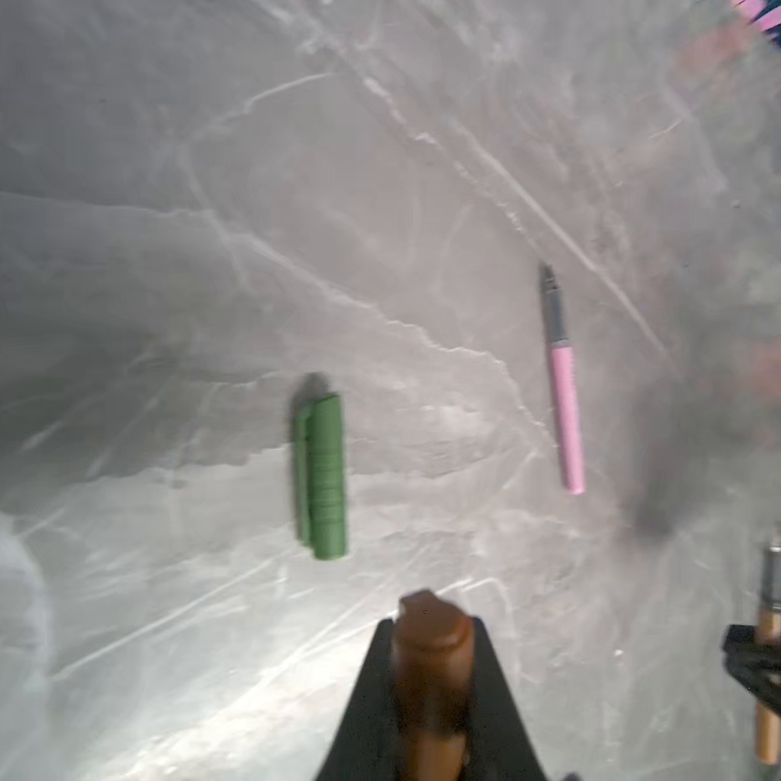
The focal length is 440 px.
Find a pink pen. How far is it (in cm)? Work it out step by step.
Location: (553, 310)
Edge pixels: (550, 267), (577, 493)
Size in the image = sqrt((577 - 550)^2 + (493 - 267)^2) = 228 px
Real size: about 12.3 cm
Depth = focal length * real size / size in the image = 440 * 12.3 / 228 = 23.7 cm
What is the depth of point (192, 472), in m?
0.147
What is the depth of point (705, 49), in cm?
37.8
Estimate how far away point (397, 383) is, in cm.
19.3
